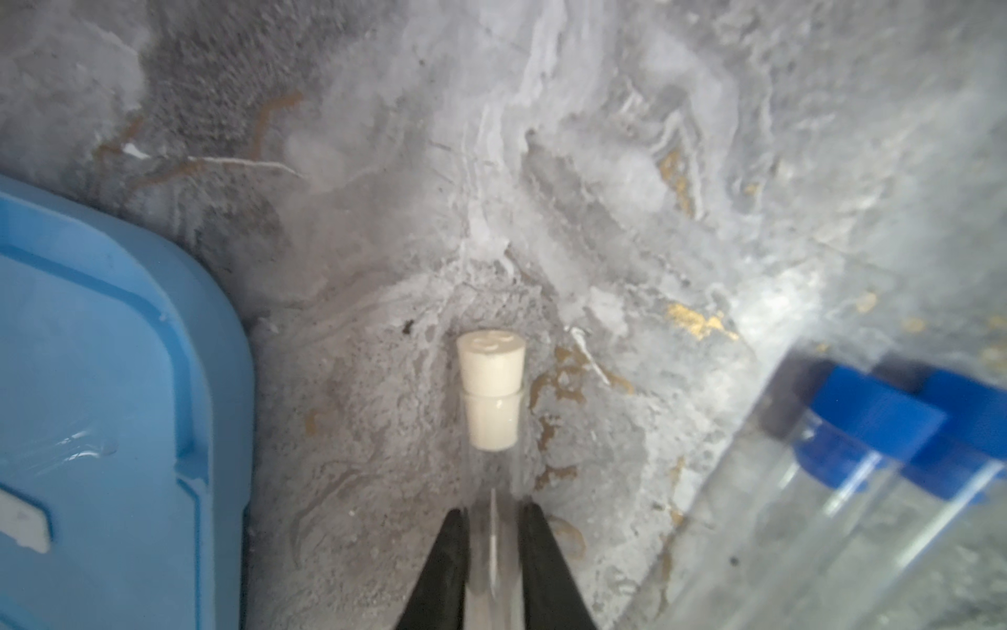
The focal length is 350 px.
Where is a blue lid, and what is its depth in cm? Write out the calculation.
Pixel: (876, 418)
Edge pixels: (843, 483), (890, 386)
Span in the image = √((890 − 843)² + (483 − 386)²) = 108 px
Actual span ≈ 1.9 cm
Distance from the camera = focal length × actual span ÷ span in the image = 350 × 1.9 ÷ 108 = 6.2 cm
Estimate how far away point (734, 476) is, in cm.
8.2
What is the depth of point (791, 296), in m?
0.070
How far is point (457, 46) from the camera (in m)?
0.071
